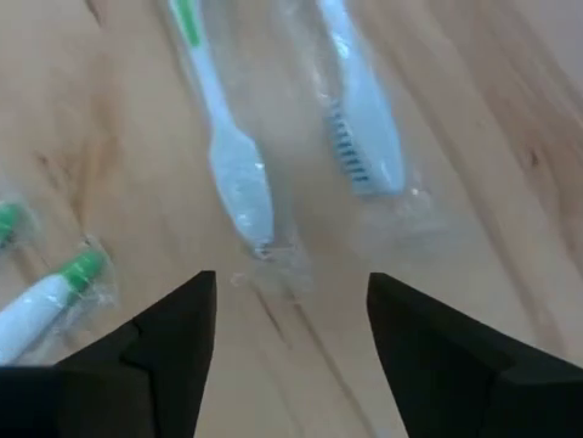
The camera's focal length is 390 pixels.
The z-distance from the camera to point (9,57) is 11.3 centimeters.
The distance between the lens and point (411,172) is 12.2 centimeters.
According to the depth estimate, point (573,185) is 12.5 centimeters from the camera.
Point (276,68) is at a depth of 11.8 centimeters.
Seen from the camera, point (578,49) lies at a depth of 12.2 centimeters.
